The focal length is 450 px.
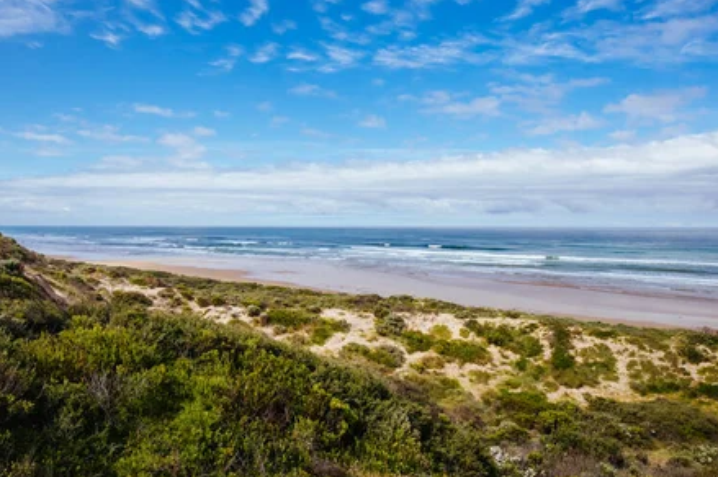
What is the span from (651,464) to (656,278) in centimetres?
4602

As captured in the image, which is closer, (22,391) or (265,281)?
(22,391)

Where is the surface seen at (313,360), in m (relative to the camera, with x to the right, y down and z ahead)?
(-0.87, 2.28, 8.48)

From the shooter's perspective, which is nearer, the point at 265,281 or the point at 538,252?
the point at 265,281

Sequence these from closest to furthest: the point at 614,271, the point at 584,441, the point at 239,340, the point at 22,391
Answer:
the point at 22,391 → the point at 239,340 → the point at 584,441 → the point at 614,271

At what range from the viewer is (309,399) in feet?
21.6

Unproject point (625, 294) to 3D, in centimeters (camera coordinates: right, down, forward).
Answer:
(2407, 509, 4168)

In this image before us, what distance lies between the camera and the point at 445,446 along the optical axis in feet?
24.1

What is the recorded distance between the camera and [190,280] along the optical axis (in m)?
39.3

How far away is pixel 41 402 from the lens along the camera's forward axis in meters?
5.01

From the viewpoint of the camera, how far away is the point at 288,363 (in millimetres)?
7580

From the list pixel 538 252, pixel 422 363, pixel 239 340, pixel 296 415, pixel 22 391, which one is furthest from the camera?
pixel 538 252

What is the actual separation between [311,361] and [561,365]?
52.3ft

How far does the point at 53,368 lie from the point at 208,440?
232 cm

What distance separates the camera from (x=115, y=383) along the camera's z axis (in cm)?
564

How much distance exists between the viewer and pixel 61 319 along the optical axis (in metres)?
8.04

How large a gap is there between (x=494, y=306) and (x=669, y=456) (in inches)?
885

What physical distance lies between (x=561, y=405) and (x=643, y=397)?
4.48 m

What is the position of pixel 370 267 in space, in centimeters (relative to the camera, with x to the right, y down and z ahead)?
(145, 383, 6043)

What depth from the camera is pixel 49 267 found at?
22.3 meters

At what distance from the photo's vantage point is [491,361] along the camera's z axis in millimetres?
20619

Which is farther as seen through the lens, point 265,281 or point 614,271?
point 614,271

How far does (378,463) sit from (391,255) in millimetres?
70264
